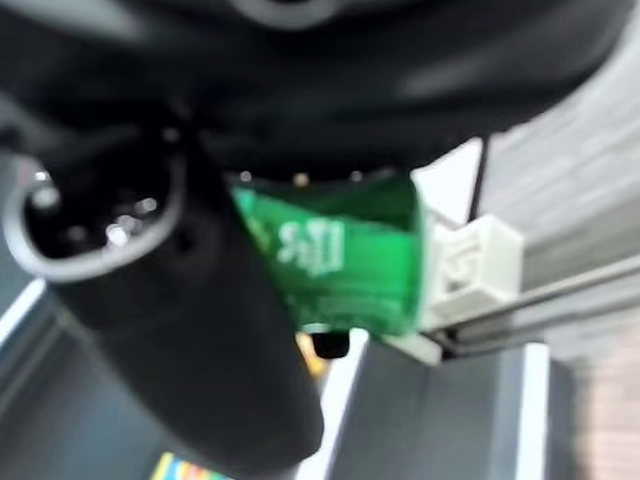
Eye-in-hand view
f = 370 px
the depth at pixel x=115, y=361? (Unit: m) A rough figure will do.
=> about 0.07 m
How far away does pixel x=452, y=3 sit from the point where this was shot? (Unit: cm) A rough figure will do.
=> about 5 cm
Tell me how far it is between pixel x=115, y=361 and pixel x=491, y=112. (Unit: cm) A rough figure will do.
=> about 8 cm
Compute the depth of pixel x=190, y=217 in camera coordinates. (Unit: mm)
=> about 62 mm
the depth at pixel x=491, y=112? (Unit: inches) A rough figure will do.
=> about 2 in
